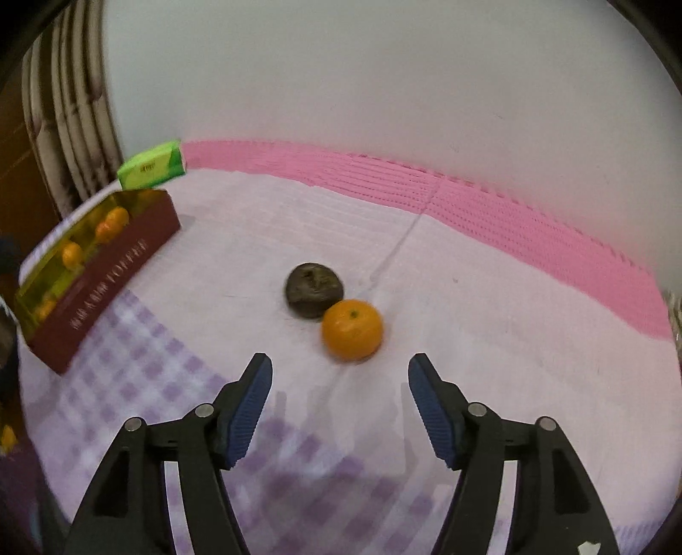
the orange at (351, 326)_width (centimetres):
3.8
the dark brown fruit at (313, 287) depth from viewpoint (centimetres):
18.0
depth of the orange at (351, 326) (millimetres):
153
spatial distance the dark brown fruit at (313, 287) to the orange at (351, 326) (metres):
0.043
